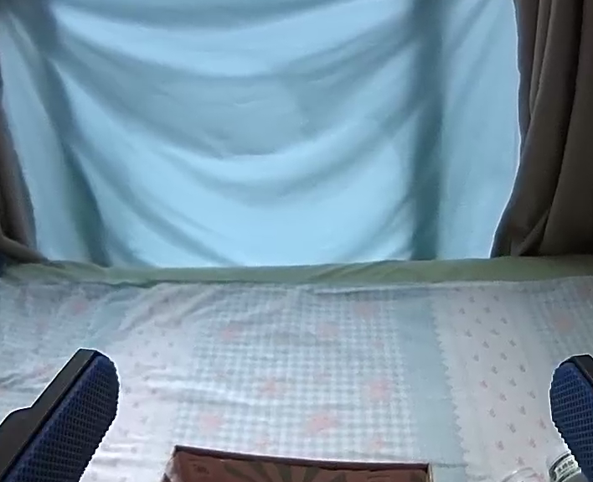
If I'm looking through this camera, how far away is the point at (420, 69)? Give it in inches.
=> approx. 42.1 in
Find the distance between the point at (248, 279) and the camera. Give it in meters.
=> approx. 1.062 m
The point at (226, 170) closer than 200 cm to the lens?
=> yep
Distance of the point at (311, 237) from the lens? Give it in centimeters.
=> approx. 128.4 cm
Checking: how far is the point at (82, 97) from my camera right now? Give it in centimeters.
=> approx. 117.6 cm
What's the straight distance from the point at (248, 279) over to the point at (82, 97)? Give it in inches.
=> approx. 24.4 in
